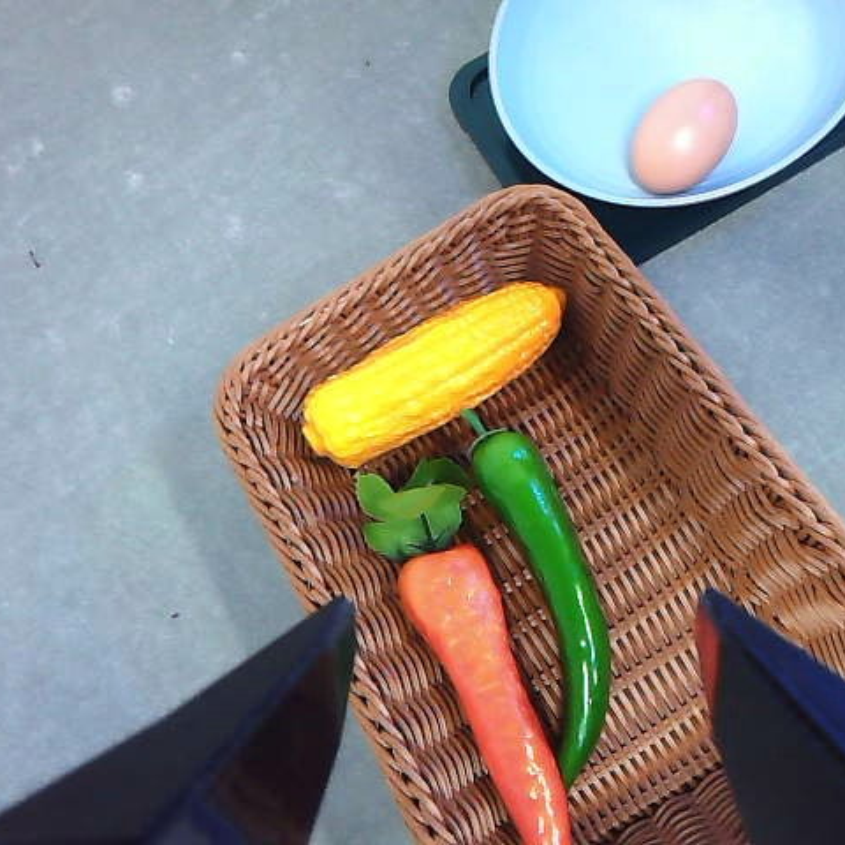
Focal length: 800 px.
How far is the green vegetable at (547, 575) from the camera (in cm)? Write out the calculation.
True size ≈ 13.7 cm
Endpoints: (506, 430), (596, 742)
Size in pixels = √((596 − 506)² + (742 − 430)²) = 325 px
Depth = focal length × true size / size in pixels = 800 × 13.7 / 325 = 33.7 cm
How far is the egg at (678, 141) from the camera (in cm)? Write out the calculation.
True size ≈ 7.0 cm
Endpoints: (643, 188), (722, 84)
Size in pixels = √((722 − 643)² + (188 − 84)²) = 131 px
Depth = focal length × true size / size in pixels = 800 × 7.0 / 131 = 42.7 cm
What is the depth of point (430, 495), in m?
0.325
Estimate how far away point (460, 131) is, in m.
0.476
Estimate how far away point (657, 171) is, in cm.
41.5
